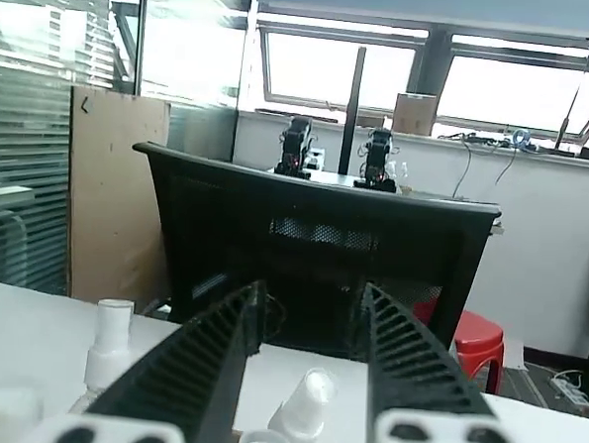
Please give distance of the spot at column 208, row 126 from the spot at column 320, row 16. Report lengths in feet. Looks like 2.6 ft.
How far is the spot at column 260, row 147 from me, looking through this camera in feet? Maybe 7.5 ft.
What is the distance between the spot at column 216, row 137 and the spot at column 316, row 84, measured point to point in feet? About 2.2 ft apart.
How much distance separates the camera from the spot at column 496, row 359 in feet? 4.6 ft or so.
The spot at column 208, row 126 — depth in feet? That's 6.4 ft.
Depth comparison between the spot at column 316, row 84 and the spot at column 216, row 137: which is farther? The spot at column 316, row 84.
How far is the spot at column 320, row 16 from me, looking through this camera in feet? That's 7.2 ft.
